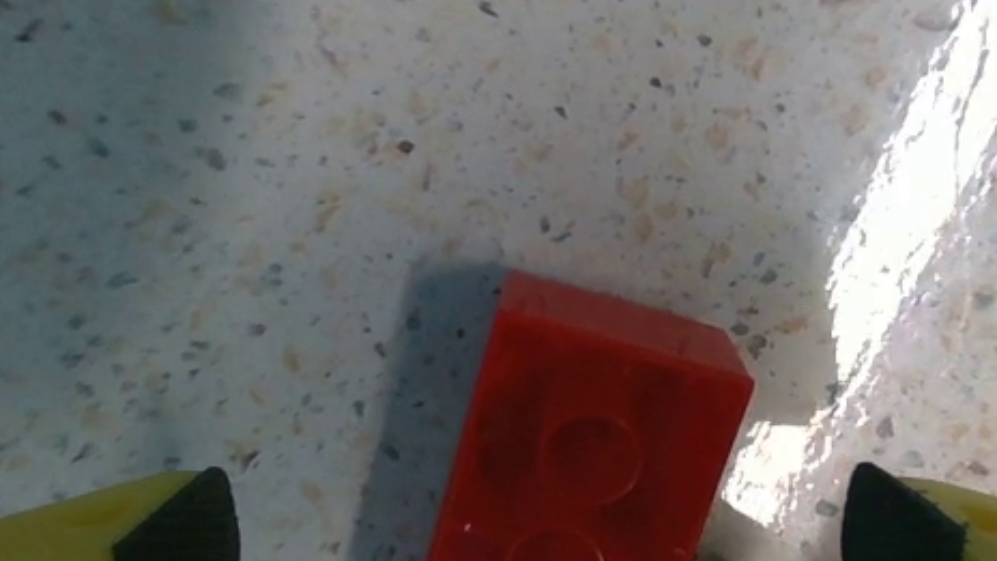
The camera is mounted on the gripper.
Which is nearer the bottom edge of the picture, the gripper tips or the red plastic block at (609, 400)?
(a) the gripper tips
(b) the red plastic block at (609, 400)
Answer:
(a)
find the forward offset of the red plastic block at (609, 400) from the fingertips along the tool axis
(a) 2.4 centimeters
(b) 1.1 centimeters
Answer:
(b)
